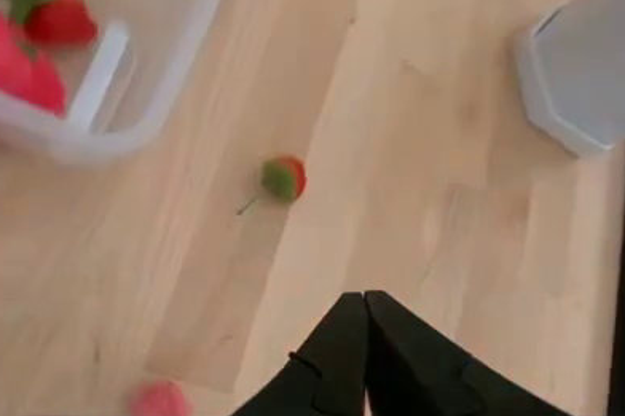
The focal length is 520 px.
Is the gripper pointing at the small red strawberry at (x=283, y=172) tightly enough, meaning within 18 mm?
no
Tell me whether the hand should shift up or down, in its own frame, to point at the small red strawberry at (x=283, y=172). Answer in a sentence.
The gripper should go down.
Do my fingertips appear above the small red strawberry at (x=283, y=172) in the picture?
No.
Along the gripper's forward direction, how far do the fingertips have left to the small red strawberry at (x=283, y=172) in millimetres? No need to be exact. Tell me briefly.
192 mm from the fingertips.
